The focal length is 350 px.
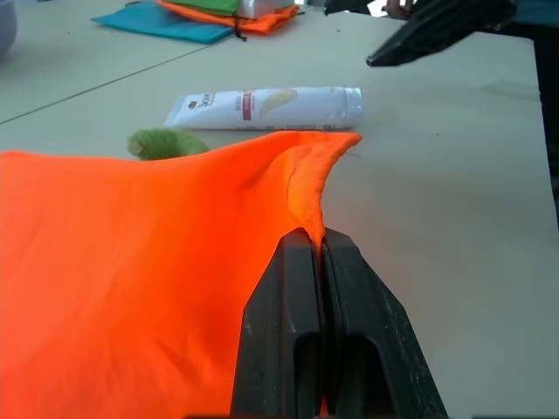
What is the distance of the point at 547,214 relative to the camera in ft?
0.729

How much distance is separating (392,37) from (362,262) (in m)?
0.181

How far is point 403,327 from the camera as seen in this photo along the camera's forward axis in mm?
64

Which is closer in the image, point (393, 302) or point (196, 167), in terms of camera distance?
point (393, 302)

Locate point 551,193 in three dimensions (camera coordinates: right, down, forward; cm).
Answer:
(19.4, -1.3, 24.1)

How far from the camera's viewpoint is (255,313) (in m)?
0.066

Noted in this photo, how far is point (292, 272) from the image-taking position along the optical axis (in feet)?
0.235

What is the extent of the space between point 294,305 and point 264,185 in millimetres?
90

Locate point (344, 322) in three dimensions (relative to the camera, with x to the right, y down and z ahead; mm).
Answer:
(12, 20, 61)

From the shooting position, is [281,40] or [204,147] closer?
[204,147]

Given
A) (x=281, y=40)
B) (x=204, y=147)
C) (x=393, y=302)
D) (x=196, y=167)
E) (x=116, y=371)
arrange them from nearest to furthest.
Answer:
(x=393, y=302), (x=116, y=371), (x=196, y=167), (x=204, y=147), (x=281, y=40)

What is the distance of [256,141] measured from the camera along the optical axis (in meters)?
0.169

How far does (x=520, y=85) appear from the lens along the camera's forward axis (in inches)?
15.97

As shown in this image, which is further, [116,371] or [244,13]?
[244,13]

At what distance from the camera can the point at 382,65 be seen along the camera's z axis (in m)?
0.216

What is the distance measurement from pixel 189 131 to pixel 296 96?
0.092m

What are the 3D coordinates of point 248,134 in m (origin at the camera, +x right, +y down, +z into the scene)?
(-0.024, -0.063, 0.283)

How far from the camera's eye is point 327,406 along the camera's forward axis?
0.067 m

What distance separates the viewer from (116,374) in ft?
0.345

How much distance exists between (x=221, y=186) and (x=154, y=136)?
0.090m

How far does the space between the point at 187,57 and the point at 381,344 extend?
1.436 feet

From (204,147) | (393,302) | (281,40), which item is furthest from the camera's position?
(281,40)
